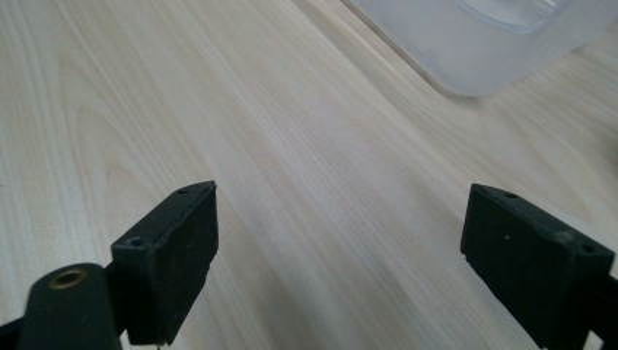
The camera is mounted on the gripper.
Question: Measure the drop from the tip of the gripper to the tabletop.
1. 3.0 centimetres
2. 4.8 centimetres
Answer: 1.

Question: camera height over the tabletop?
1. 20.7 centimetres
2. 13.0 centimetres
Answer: 2.

